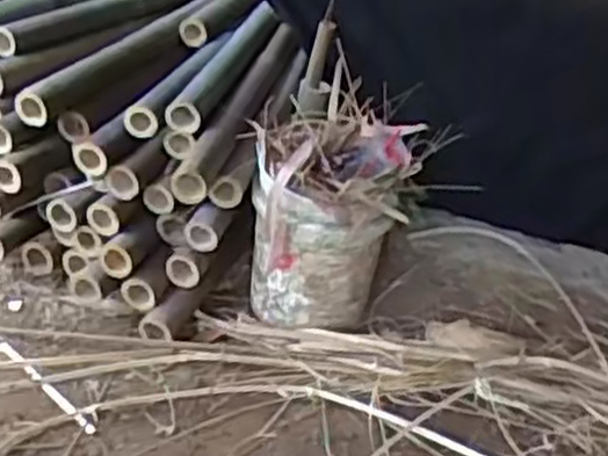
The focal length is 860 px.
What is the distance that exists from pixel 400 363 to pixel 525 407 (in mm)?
256

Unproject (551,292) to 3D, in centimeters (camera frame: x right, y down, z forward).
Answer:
(59.6, 15.6, 205.9)

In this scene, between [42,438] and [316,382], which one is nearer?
[42,438]

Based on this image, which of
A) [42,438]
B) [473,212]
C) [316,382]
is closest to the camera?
[42,438]

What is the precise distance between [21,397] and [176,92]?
0.692 meters

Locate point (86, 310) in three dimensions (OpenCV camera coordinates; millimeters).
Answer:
(-460, 174, 1837)

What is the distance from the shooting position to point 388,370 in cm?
171.3

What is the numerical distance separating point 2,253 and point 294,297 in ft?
2.100

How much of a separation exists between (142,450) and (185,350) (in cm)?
25.9

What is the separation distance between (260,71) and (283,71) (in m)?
0.088

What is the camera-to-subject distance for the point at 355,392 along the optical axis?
1689 millimetres

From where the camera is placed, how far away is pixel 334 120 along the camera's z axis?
6.033 feet

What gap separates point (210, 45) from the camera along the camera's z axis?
2019 mm

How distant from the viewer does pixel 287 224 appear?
5.489 feet

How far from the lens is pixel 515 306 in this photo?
2.008 meters

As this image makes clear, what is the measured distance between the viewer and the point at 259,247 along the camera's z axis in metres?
1.745

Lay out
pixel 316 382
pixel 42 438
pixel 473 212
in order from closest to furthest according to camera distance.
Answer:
pixel 42 438
pixel 316 382
pixel 473 212

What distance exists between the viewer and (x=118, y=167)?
5.663 ft

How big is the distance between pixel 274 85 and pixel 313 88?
0.385 feet

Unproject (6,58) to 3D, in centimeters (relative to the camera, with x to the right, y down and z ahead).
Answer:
(-63.2, -36.0, 184.0)

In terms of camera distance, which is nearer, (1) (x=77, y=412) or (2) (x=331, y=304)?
(1) (x=77, y=412)

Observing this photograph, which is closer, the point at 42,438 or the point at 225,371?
the point at 42,438

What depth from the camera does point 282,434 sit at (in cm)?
161.4
